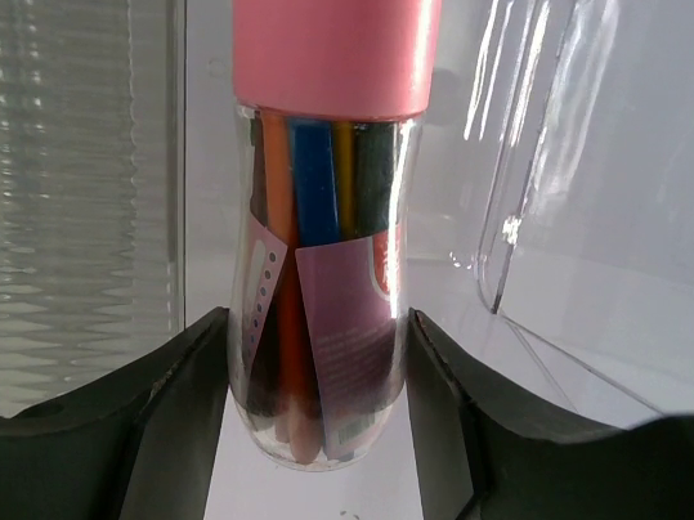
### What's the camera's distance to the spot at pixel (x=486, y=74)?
That's 0.273 m.

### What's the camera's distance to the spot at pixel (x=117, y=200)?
That's 0.114 m.

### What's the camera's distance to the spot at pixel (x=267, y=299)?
That's 0.116 m.

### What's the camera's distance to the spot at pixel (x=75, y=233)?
That's 0.115 m.

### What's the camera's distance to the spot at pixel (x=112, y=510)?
That's 0.069 m.

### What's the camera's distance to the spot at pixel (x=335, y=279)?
That's 0.113 m.

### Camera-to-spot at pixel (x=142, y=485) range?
That's 0.079 m.

